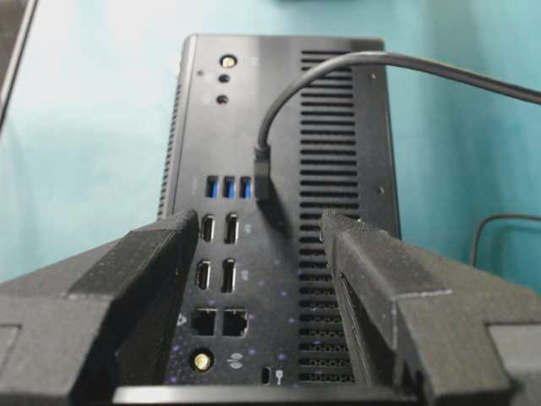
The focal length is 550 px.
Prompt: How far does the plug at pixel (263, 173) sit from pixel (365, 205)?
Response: 54 mm

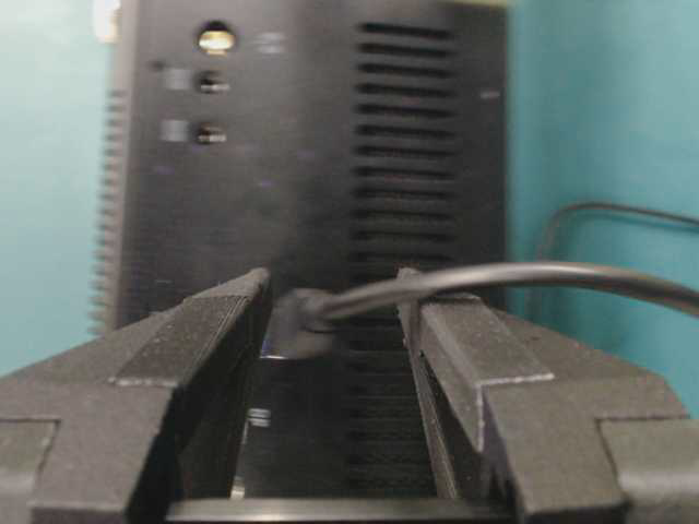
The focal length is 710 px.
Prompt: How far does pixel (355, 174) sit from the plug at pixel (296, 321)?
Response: 46 mm

